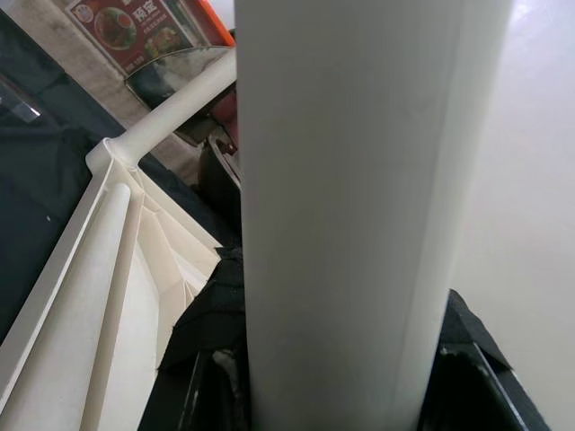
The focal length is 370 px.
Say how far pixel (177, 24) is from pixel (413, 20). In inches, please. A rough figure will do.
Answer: around 39 in
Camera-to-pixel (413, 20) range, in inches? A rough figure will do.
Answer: around 2 in
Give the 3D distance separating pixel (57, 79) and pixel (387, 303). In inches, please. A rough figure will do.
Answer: around 25 in
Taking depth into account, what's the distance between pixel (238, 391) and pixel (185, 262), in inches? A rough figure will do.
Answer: around 18 in
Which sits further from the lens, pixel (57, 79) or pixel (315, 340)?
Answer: pixel (57, 79)
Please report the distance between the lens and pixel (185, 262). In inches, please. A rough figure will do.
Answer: around 19 in
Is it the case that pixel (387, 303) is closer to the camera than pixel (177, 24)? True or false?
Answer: true
